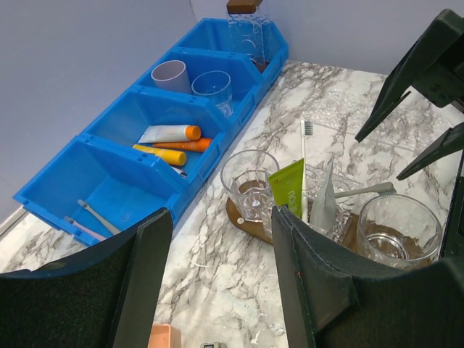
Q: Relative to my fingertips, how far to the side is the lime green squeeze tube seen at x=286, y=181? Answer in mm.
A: For the lime green squeeze tube seen at x=286, y=181: 67 mm to the right.
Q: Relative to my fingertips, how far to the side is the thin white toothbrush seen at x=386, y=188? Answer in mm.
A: For the thin white toothbrush seen at x=386, y=188: 182 mm to the right.
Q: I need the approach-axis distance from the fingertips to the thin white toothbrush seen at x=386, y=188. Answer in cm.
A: Approx. 11.5 cm.
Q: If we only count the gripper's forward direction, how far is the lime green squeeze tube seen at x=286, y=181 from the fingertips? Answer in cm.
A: 12.3 cm along the approach axis.
